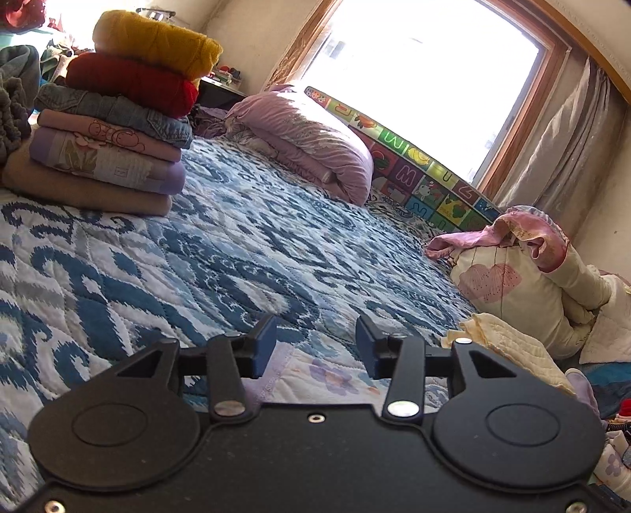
sensor-to-spot at (449, 272) distance ... 107.1 centimetres.
closer: the purple duvet roll at (311, 138) or the spot at (191, 152) ... The spot at (191, 152).
Distance (the purple duvet roll at (311, 138), the spot at (281, 233)) ... 65.1 centimetres.
deeper object, the spot at (281, 233) vs the spot at (114, 294) ... The spot at (281, 233).
distance camera to the spot at (307, 146) ... 104.6 centimetres.
the spot at (499, 102) depth ... 141.6 centimetres.
camera depth of the spot at (264, 138) ... 110.4 centimetres.
range the spot at (264, 138) to the spot at (114, 294) ... 103.8 centimetres.
